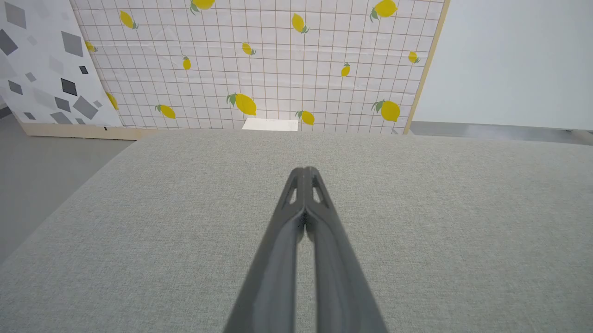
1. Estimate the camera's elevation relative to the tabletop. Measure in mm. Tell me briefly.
The camera is at 210 mm.
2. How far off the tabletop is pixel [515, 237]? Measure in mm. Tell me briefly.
Its height is 0 mm.
